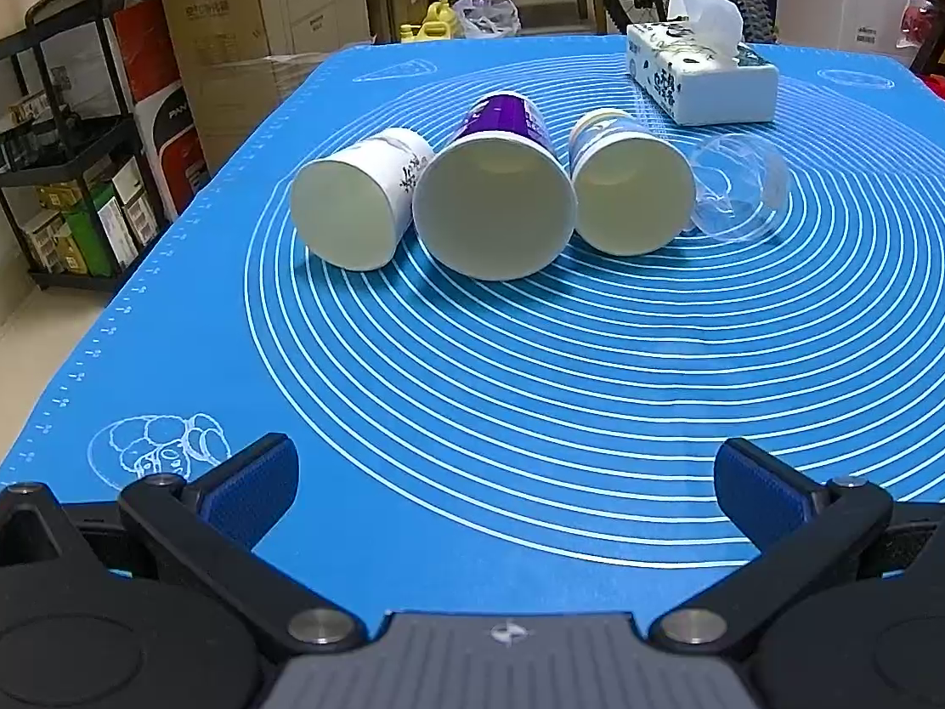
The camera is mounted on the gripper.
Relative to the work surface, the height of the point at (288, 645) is 14.2 cm.
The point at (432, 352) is 0.0 cm above the work surface.
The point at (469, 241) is 2.5 cm above the work surface.
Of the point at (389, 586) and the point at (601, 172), the point at (601, 172) is higher.
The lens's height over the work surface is 20.5 cm.
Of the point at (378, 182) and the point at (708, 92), the point at (708, 92) is lower.
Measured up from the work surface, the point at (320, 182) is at 5.2 cm.
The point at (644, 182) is 4.2 cm above the work surface.
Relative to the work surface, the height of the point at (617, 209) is 2.9 cm.
